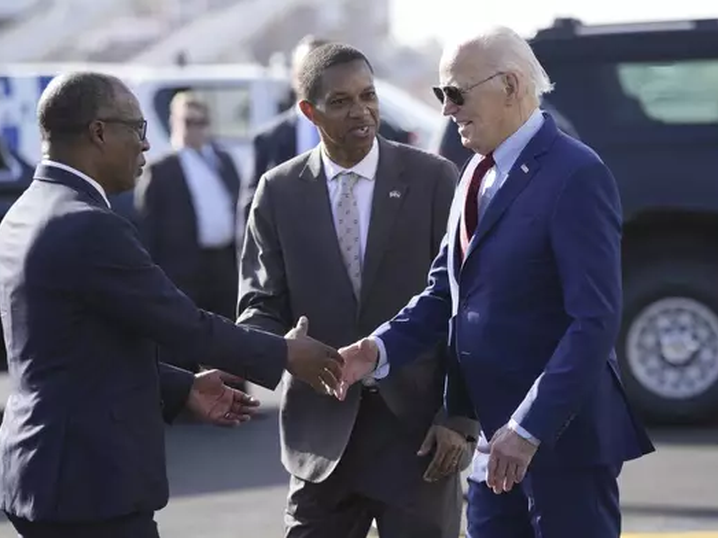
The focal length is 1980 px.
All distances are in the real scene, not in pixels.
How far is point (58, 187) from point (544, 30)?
6.14 metres

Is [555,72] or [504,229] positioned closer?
[504,229]

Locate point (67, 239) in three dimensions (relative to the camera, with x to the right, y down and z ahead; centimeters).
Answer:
(-68, -7, 464)

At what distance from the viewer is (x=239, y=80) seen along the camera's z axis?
1760 centimetres

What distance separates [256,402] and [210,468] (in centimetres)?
450

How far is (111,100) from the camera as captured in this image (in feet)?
15.7

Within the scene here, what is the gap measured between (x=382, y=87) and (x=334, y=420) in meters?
12.9

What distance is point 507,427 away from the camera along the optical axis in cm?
459

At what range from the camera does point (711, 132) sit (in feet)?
34.0

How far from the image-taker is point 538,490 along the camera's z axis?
4729 mm

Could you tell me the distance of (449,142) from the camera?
10307 mm

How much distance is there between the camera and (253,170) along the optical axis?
9.99 m

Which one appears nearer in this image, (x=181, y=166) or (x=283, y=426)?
(x=283, y=426)

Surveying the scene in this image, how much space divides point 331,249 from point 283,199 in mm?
211

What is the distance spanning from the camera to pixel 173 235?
37.2 ft

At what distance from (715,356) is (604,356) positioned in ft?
19.6

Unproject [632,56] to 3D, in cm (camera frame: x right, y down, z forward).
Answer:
(146, -114, 1059)

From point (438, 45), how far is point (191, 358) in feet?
195

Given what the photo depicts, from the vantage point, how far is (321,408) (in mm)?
5537

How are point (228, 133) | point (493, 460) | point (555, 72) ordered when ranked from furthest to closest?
point (228, 133), point (555, 72), point (493, 460)

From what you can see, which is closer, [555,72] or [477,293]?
[477,293]

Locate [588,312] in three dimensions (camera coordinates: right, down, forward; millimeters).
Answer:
(528, 100, 4555)

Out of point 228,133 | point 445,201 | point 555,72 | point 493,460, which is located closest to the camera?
point 493,460
